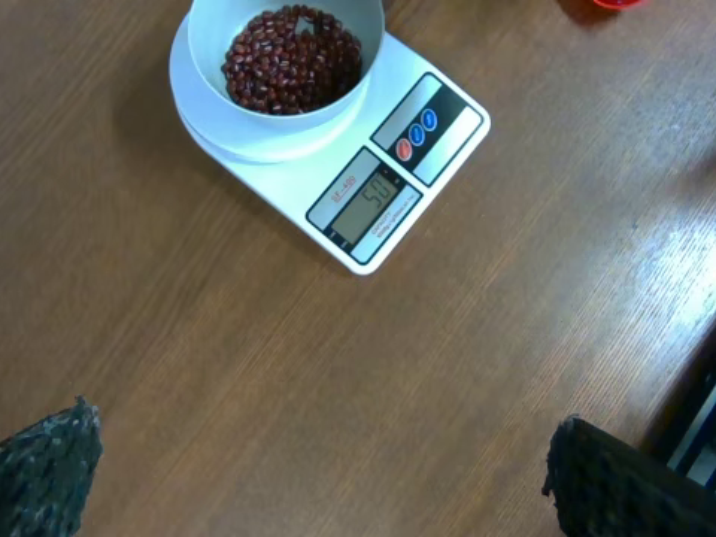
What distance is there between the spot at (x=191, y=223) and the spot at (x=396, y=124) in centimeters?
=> 16.7 centimetres
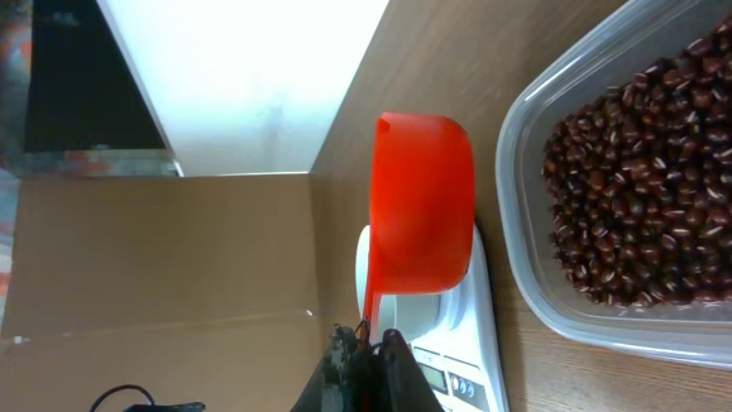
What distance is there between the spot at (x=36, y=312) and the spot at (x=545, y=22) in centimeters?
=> 126.3 centimetres
